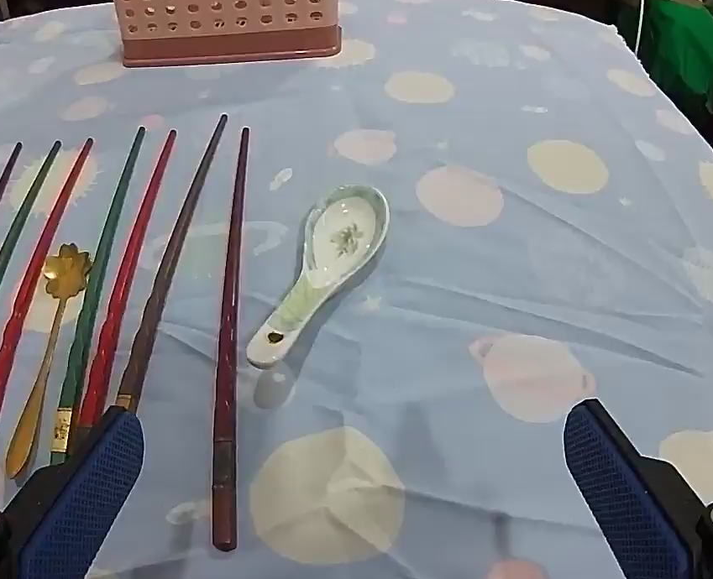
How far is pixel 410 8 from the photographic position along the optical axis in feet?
1.496

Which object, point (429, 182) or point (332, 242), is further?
point (429, 182)

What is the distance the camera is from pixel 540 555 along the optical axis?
151mm

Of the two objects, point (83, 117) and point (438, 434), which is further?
point (83, 117)

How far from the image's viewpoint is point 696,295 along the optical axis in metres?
0.227

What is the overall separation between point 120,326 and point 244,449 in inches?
3.19

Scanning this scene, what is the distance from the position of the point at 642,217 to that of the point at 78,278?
0.299 meters

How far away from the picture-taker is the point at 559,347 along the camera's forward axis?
0.207 meters

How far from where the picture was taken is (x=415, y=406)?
190mm

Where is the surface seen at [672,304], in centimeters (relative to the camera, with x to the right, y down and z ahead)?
(15.6, 0.9, 22.3)

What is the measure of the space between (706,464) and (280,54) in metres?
0.383

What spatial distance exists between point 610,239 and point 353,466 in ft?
0.585

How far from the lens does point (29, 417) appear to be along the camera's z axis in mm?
177

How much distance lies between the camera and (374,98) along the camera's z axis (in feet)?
1.094

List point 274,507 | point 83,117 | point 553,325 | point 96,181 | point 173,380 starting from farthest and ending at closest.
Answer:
point 83,117
point 96,181
point 553,325
point 173,380
point 274,507

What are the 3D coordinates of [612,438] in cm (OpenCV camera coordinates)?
(5.2, 3.1, 9.3)

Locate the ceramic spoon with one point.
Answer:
(324,263)

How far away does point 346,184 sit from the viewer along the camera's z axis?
0.896 ft
